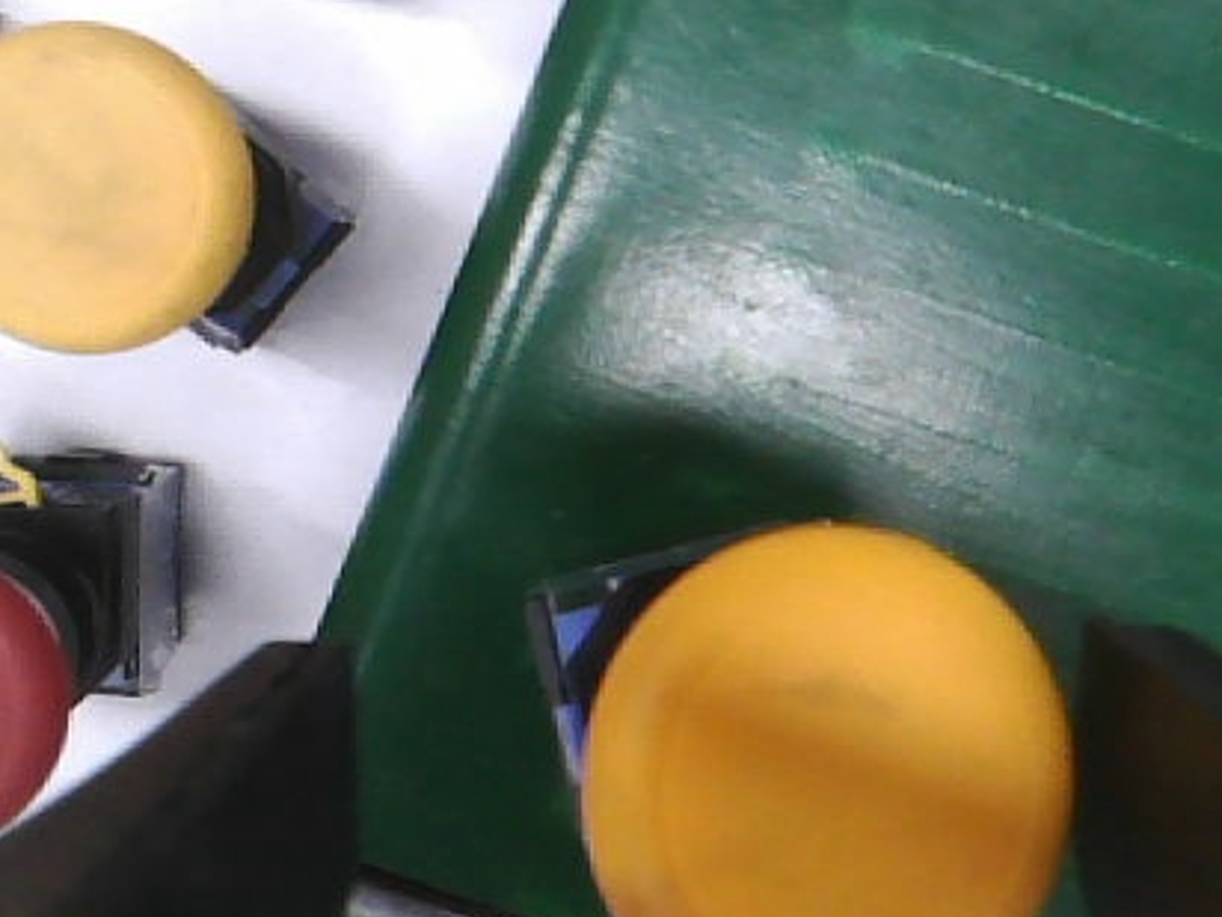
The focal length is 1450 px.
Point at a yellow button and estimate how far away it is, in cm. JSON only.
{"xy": [81, 185], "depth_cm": 16.8}
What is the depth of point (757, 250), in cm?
18.1
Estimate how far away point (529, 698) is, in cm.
18.3
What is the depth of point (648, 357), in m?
0.181
